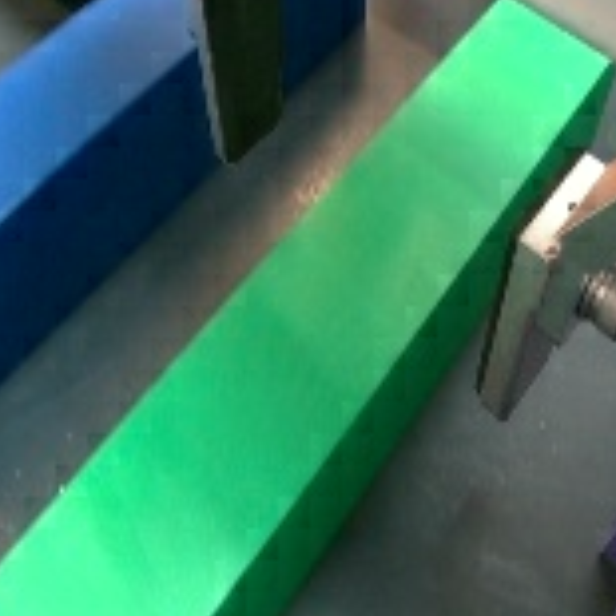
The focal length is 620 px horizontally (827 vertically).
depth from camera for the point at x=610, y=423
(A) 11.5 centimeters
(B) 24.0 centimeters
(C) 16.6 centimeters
(C) 16.6 centimeters

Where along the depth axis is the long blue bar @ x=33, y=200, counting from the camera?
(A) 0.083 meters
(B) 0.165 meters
(B) 0.165 meters

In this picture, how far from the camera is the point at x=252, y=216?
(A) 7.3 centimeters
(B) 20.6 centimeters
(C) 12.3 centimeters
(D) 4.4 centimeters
(B) 20.6 centimeters

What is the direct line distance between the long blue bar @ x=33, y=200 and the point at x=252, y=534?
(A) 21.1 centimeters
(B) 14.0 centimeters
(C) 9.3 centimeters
(C) 9.3 centimeters

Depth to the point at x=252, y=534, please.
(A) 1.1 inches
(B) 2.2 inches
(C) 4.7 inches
(C) 4.7 inches

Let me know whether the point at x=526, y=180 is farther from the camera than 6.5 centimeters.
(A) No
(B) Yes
(B) Yes

